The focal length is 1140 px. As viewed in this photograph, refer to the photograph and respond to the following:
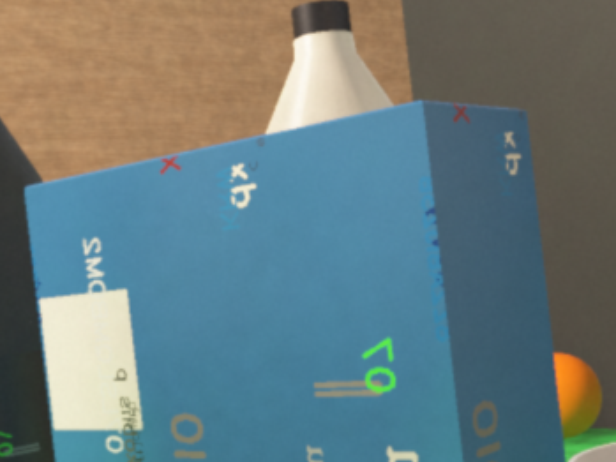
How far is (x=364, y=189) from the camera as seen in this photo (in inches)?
12.70

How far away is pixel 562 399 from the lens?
3.306 feet

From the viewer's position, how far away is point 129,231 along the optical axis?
1.240ft

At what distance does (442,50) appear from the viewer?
1.33 m

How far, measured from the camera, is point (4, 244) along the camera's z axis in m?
0.48

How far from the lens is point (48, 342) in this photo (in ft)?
1.33

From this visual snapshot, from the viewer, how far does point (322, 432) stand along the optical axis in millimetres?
334

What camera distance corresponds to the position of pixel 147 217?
37.3 cm
